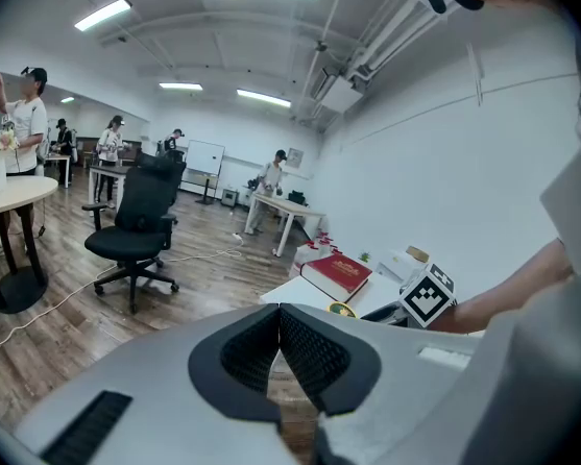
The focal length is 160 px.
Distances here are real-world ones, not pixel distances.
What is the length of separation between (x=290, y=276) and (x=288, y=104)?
135.07 inches

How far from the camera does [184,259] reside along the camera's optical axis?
5.079 ft

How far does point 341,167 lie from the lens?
9.049ft

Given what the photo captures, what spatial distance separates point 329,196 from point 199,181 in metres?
3.915

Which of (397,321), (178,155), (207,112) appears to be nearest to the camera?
(397,321)

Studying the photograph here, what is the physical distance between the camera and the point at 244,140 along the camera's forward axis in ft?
13.723

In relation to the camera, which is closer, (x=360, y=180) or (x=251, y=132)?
(x=360, y=180)

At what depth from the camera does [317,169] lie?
4.253 metres

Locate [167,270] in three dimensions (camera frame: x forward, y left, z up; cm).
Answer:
(127.9, 119.0, -38.8)

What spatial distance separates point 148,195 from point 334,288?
1.508m

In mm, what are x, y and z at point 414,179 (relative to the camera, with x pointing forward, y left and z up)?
(1166, -1102, 449)

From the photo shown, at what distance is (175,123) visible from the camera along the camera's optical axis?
364.6 cm

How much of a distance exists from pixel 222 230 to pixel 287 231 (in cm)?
119.0

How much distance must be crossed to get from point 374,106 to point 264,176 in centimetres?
222.1

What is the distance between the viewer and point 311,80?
7.966ft

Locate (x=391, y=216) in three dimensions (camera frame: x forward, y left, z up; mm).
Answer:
(1398, -981, 147)

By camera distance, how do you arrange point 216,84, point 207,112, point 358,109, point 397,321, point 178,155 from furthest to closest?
point 207,112 → point 216,84 → point 358,109 → point 178,155 → point 397,321

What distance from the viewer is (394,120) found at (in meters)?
1.454

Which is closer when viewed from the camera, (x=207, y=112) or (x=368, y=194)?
(x=368, y=194)

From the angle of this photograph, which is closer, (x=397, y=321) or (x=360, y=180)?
(x=397, y=321)

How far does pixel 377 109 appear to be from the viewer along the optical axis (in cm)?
182.8

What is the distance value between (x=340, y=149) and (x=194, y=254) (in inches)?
125.49

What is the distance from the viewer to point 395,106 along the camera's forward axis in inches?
56.15
